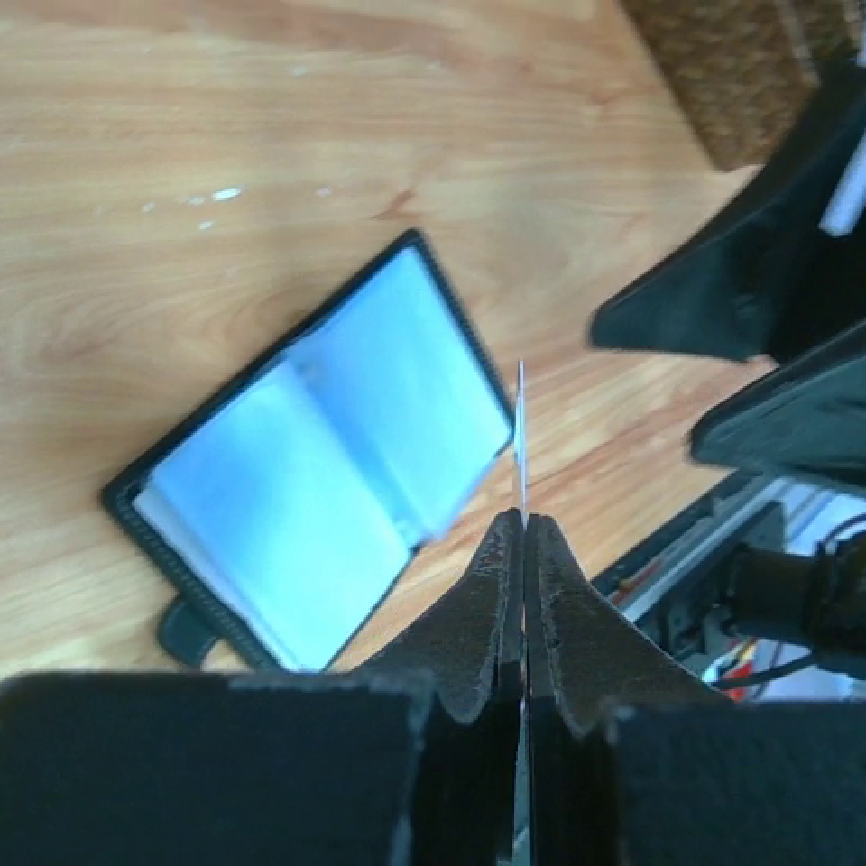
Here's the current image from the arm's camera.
Prompt: What's the z-distance of the woven tray from the camera? [cm] Leave out the unit.
Response: 41.9

Prompt: How long is the card holder, as best you can tell? [cm] Leave out the unit.
Response: 16.3

Prompt: How far off is the card holder from whoever took this picture? [cm] Leave out the unit.
Response: 26.2

